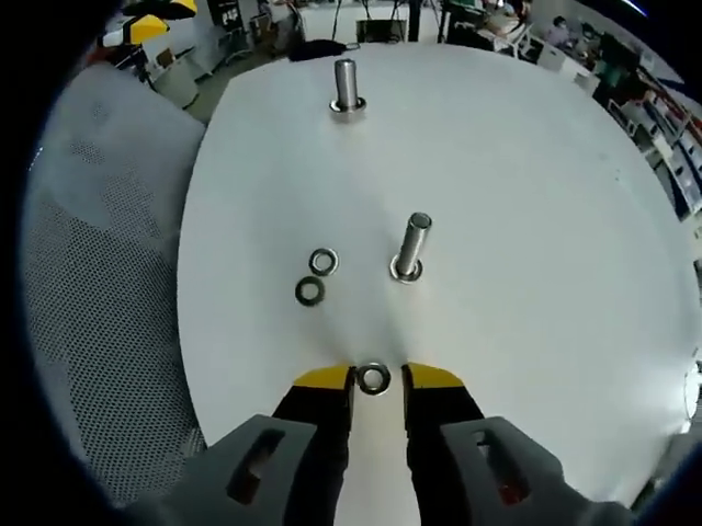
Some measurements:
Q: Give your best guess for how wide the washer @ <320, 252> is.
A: 20 millimeters.
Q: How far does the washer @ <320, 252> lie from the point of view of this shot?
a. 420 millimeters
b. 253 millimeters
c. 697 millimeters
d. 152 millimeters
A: d.
